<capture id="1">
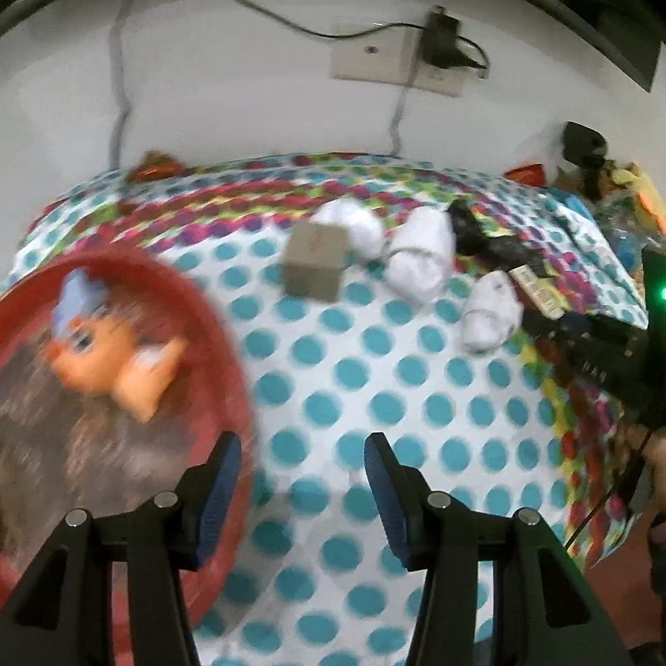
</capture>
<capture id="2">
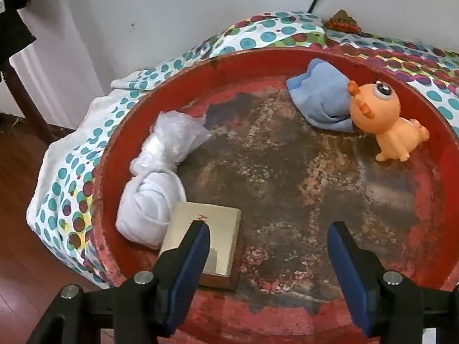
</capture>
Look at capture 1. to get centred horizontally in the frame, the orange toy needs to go right.
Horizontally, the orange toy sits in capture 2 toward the right.
